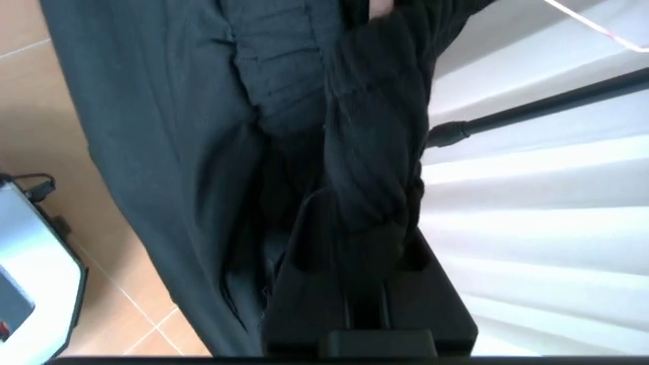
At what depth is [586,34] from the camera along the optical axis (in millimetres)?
542

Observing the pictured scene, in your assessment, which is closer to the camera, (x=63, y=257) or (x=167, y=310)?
(x=63, y=257)

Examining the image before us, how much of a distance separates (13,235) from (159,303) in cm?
44.2

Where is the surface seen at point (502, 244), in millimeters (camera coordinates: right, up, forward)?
(544, -190, 983)

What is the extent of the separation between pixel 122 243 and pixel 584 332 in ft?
4.66

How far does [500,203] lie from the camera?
88.7cm

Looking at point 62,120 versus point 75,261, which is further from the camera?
point 62,120

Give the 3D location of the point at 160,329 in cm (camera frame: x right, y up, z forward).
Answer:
(-49.2, -44.1, 96.2)

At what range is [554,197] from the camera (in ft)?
2.48

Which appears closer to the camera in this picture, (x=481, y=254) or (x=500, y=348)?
(x=481, y=254)

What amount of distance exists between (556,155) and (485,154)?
0.16 meters

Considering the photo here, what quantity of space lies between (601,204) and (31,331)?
1.20 metres

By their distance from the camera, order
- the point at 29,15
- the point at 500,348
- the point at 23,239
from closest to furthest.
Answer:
the point at 23,239 → the point at 29,15 → the point at 500,348

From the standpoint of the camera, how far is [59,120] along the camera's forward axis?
0.89 m

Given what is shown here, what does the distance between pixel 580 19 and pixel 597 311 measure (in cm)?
80.1

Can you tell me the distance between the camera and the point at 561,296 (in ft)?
3.10

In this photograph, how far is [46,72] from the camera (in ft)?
2.90

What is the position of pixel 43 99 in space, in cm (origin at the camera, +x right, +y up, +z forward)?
(-77.6, 22.9, 87.5)

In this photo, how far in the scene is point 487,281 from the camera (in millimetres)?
1160

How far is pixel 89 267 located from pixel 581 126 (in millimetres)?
1234

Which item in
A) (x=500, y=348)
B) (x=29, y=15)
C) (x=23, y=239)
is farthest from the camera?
(x=500, y=348)

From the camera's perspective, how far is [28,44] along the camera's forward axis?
86.9cm

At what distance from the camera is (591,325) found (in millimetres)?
939
